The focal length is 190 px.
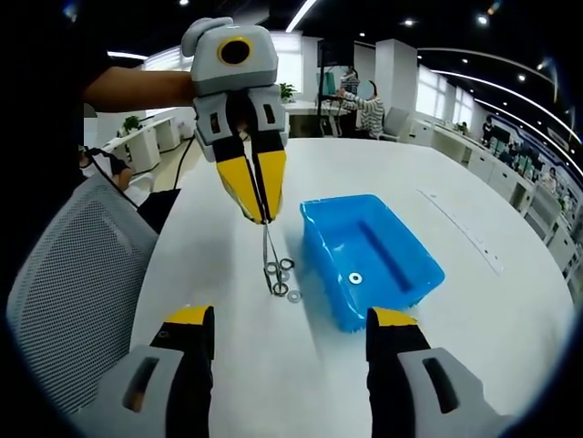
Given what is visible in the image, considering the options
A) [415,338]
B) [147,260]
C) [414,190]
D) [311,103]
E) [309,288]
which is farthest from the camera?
[311,103]

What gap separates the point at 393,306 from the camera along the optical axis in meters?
0.138

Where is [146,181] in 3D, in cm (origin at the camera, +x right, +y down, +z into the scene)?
(-85.0, -24.4, 86.0)

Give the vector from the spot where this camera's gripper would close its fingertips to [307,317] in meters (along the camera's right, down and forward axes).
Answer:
(0.011, 0.036, 0.059)

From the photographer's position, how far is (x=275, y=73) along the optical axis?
5.35 inches

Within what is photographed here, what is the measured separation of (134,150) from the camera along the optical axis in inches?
87.36

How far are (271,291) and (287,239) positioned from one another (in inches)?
3.49

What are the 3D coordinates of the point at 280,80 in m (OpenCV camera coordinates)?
(-0.268, -2.974, 3.219)

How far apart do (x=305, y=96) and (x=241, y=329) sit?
4377mm

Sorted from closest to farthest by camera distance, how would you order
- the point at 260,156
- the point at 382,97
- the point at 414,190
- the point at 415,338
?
1. the point at 415,338
2. the point at 260,156
3. the point at 414,190
4. the point at 382,97

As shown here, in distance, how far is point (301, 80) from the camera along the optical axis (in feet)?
10.800

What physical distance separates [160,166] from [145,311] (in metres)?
3.270

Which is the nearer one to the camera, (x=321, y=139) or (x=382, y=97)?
(x=321, y=139)

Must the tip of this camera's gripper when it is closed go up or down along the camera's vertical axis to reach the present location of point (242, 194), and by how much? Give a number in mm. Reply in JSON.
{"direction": "up", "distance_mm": 80}

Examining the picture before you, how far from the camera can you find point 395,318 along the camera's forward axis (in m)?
0.076

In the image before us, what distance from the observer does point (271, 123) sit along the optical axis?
14.1cm

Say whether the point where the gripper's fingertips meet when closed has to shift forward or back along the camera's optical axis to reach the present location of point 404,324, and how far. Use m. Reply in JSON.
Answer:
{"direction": "back", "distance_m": 0.057}

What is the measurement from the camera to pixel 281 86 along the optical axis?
2503mm

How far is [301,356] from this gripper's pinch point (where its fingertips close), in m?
0.068

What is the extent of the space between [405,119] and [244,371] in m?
2.445

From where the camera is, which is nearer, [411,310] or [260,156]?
[260,156]

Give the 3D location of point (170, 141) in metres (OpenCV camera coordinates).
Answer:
(-2.437, -1.624, 3.032)

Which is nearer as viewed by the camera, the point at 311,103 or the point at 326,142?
the point at 326,142

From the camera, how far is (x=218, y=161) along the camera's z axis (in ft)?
0.402

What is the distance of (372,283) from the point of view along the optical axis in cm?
21.3

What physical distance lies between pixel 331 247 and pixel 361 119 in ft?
7.328

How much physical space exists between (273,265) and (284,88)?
318.6cm
